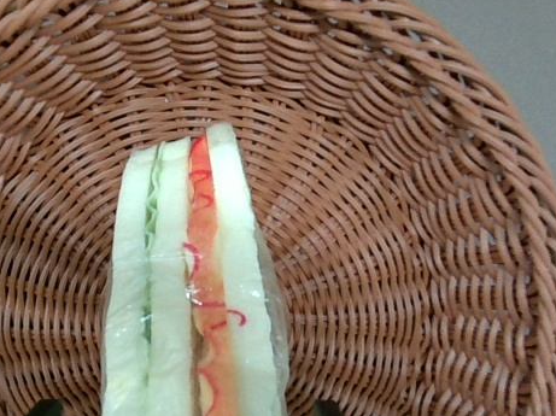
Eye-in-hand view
Q: Find a sandwich and give the pixel.
A: <194, 352>
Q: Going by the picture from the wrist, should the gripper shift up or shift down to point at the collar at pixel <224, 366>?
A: I don't see any collar in this image.
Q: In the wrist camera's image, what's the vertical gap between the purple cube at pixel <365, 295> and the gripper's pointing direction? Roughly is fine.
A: No purple cube in view, so I can't say.
Q: Point to the reddish-brown wicker basket.
A: <415, 209>
